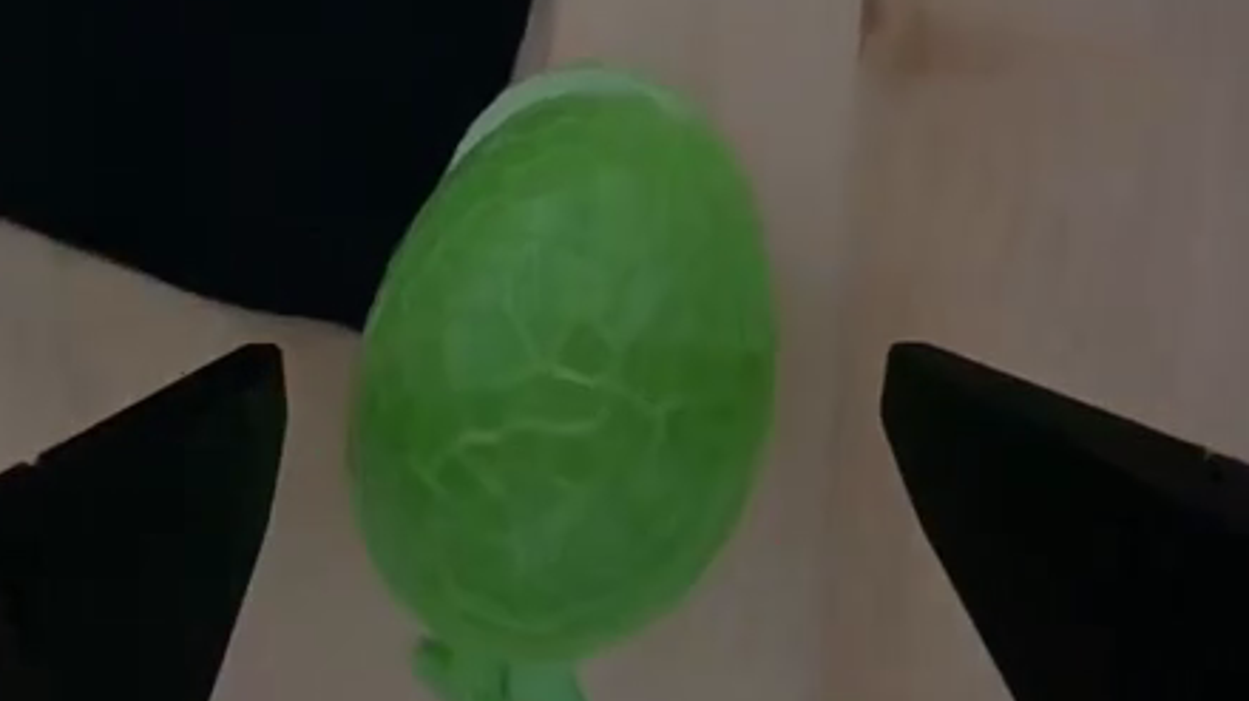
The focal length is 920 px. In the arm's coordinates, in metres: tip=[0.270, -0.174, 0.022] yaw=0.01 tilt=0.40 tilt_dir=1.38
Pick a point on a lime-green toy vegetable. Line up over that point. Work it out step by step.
Lime-green toy vegetable: pixel (569, 407)
Going straight down, the gripper lands at: (595, 394)
Error right in the picture: about -0.003 m
Error up in the picture: about -0.001 m
Picture right, in the arm's axes = (cos(yaw), sin(yaw)) = (cos(0.01), sin(0.01)) = (1.000, 0.010)
Picture up, in the arm's axes = (-sin(yaw), cos(yaw)) = (-0.010, 1.000)
Move = error right * picture right + error up * picture up = -0.003 * (1.000, 0.010) + (-0.001) * (-0.010, 1.000) = (-0.003, -0.001) m
Target = tip + move = (0.270, -0.174) + (-0.003, -0.001) = (0.267, -0.175) m
Length of the move = sqrt((-0.003)^2 + (-0.001)^2) = 0.003 m
Lined up before moving (within 0.02 m)? 0.003 < 0.02, so yes
